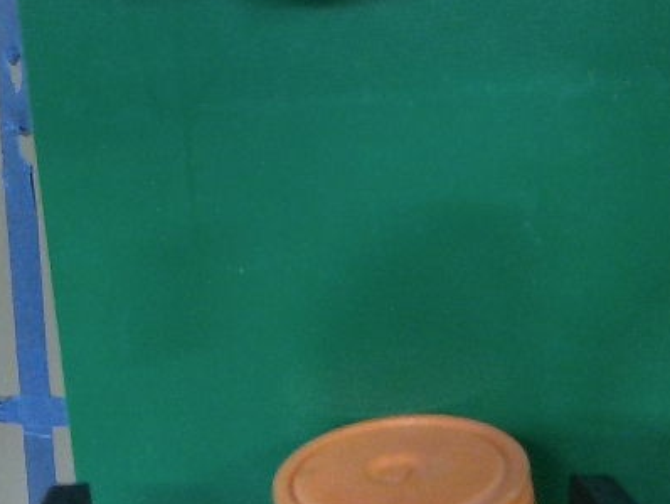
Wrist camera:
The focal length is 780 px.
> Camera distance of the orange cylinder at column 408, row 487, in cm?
approx. 14.6 cm
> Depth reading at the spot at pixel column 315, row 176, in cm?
approx. 15.8 cm
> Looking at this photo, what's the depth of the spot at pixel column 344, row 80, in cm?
approx. 15.3 cm
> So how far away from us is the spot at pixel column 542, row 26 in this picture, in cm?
approx. 14.9 cm
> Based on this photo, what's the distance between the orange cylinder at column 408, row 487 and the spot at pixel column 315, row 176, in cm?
approx. 6.2 cm
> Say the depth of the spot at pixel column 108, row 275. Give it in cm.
approx. 16.3 cm
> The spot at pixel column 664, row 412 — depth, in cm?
approx. 16.1 cm
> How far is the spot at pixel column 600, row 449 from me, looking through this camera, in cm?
approx. 16.3 cm
